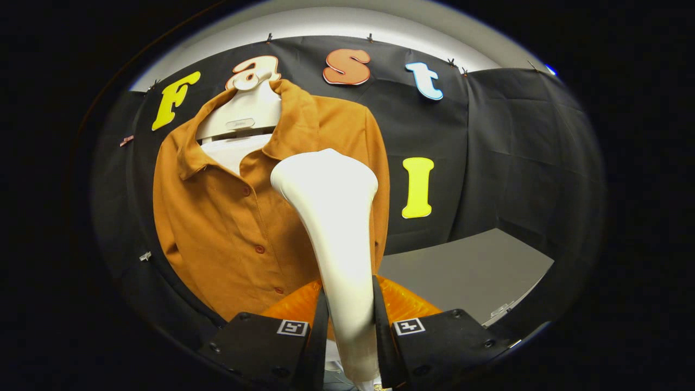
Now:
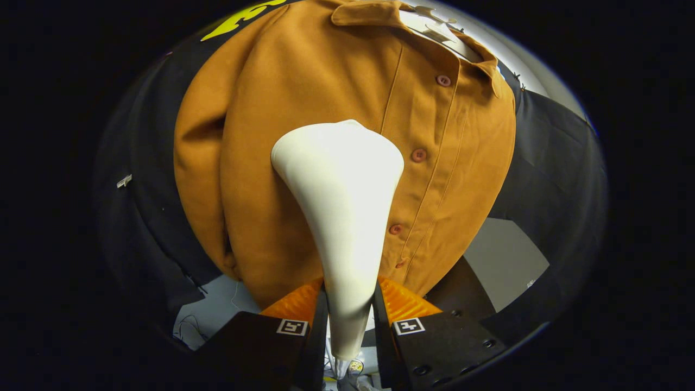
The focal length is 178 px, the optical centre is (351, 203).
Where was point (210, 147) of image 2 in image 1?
[179, 258]
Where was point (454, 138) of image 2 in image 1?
[275, 229]
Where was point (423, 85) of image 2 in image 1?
[233, 206]
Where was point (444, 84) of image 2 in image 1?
[245, 195]
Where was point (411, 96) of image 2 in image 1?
[231, 217]
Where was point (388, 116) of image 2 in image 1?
[227, 234]
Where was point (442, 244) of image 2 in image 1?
hidden
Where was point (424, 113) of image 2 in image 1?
[243, 224]
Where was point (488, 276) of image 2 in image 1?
hidden
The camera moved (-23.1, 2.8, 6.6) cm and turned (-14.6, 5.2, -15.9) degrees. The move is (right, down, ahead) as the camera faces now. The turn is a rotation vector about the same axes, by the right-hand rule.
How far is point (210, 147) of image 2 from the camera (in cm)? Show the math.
Same point in image 1: (179, 258)
Lens distortion: too large to triangulate
Estimated depth ≈ 10.1 cm
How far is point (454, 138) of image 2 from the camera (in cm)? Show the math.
Same point in image 1: (275, 229)
Lens distortion: too large to triangulate
Estimated depth ≈ 15.1 cm
